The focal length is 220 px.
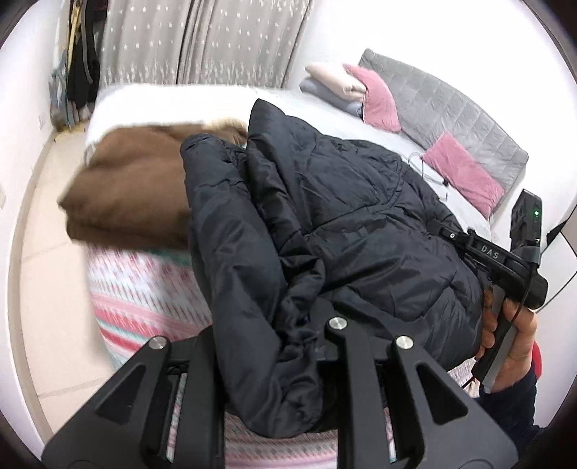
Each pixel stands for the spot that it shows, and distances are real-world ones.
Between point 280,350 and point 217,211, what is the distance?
0.066 metres

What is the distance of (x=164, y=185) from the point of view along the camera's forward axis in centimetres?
28.6

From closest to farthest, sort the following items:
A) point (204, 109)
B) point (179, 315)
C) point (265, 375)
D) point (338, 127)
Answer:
point (265, 375) < point (179, 315) < point (204, 109) < point (338, 127)

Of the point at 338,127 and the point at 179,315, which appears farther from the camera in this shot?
the point at 338,127

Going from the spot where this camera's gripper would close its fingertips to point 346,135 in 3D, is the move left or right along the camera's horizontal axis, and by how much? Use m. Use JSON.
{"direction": "right", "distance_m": 0.353}

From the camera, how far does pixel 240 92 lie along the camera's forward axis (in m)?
1.170

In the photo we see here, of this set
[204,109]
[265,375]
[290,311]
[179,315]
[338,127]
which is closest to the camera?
[265,375]

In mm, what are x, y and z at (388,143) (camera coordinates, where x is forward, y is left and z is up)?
(1301, -726, 598)

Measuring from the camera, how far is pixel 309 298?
94 millimetres

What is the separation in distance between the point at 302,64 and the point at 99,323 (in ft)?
10.224

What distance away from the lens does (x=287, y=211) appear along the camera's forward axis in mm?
119

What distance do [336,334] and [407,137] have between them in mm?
2157

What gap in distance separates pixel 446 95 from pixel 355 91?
0.896 m

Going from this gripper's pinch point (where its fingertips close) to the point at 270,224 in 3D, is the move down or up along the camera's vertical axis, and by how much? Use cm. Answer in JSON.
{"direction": "up", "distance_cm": 3.9}

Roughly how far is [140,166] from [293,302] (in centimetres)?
31.2

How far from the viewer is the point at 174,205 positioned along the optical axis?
28.3 cm

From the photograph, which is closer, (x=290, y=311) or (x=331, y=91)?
(x=290, y=311)

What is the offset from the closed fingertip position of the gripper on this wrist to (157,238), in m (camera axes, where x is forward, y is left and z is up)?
(0.156, 0.177, 0.026)

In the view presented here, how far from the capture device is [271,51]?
6.642 ft

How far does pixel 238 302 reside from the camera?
78 millimetres

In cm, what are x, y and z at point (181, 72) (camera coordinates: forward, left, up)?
(163.1, 98.3, 157.4)

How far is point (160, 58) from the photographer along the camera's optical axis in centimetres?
138.1

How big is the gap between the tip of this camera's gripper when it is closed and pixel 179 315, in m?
0.190

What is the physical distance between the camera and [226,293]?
7.9 cm

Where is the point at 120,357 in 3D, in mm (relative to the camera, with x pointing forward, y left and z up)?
(190, 197, -154)

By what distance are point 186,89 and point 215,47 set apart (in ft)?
4.021
